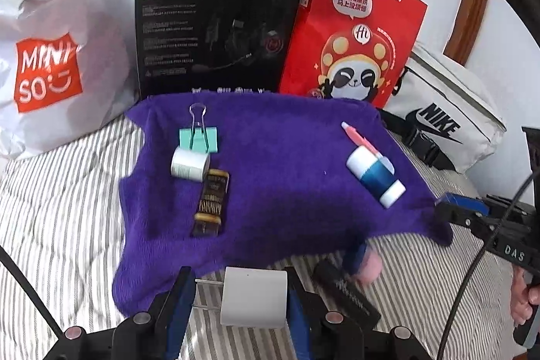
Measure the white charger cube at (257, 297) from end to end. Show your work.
Real size ≈ 2.8 cm
Endpoints: (222, 295), (286, 300)
Size in pixels = √((286 - 222)² + (300 - 295)²) = 64 px
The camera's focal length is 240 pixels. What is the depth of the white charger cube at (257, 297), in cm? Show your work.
Depth = focal length × real size / size in pixels = 240 × 2.8 / 64 = 10.5 cm
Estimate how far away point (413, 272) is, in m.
0.206
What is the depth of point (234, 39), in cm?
24.9
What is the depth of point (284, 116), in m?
0.304
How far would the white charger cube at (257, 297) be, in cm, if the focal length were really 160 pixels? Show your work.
Depth = focal length × real size / size in pixels = 160 × 2.8 / 64 = 7.0 cm
